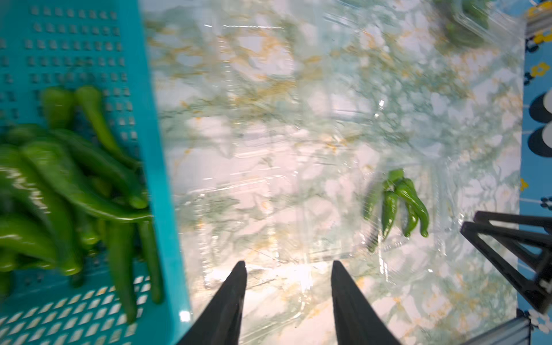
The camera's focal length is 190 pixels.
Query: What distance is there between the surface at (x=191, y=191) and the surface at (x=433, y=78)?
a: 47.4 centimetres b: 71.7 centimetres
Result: a
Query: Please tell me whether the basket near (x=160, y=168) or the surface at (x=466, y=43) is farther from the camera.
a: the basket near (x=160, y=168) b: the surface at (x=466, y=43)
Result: b
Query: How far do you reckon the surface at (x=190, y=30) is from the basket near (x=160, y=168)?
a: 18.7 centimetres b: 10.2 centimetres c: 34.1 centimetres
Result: a
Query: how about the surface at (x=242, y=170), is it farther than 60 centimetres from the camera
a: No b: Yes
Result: a
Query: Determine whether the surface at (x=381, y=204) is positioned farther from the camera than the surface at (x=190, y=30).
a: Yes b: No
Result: a
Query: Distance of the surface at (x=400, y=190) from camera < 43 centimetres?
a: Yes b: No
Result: a
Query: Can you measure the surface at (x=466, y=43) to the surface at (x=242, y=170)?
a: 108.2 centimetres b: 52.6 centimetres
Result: b
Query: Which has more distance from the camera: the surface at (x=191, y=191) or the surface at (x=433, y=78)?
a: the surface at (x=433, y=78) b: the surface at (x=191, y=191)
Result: a
